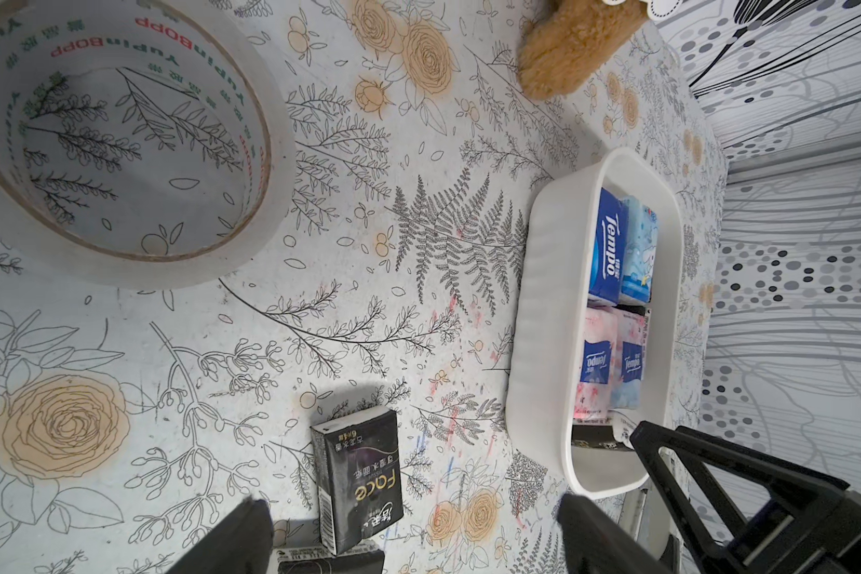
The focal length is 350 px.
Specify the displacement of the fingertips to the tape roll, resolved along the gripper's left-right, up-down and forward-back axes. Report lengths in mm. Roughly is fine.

123 millimetres left, 87 millimetres up, 96 millimetres forward

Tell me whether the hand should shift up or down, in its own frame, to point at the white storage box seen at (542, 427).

Down

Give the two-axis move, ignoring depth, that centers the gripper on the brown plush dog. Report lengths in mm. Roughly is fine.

118 millimetres right, 135 millimetres up

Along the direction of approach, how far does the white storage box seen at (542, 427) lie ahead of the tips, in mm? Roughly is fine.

126 millimetres

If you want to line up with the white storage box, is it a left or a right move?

Right

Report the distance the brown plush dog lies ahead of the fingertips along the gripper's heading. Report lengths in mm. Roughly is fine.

255 millimetres

